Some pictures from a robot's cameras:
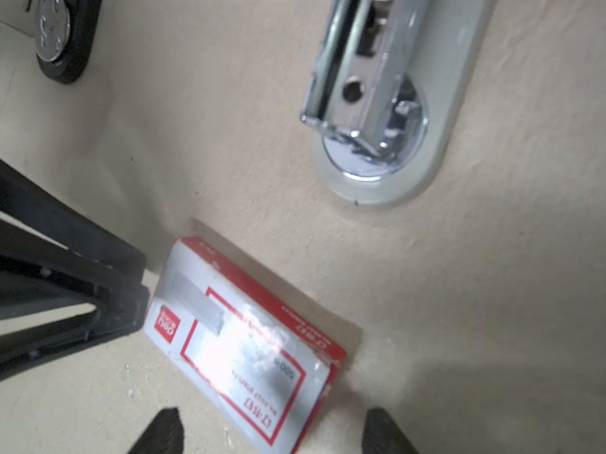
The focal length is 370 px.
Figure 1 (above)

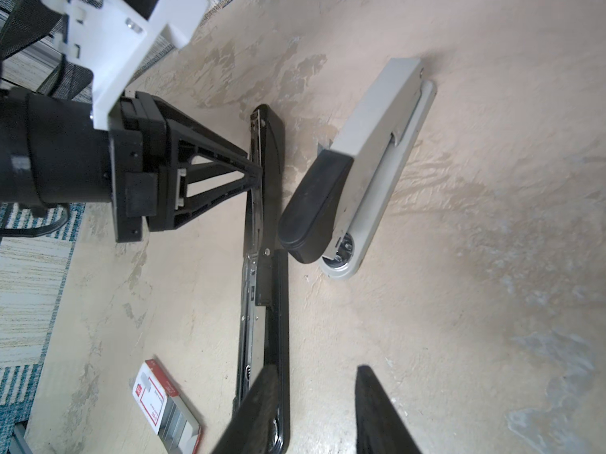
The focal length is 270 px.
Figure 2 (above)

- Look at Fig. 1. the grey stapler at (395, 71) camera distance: 8 centimeters
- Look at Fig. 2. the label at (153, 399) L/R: Left
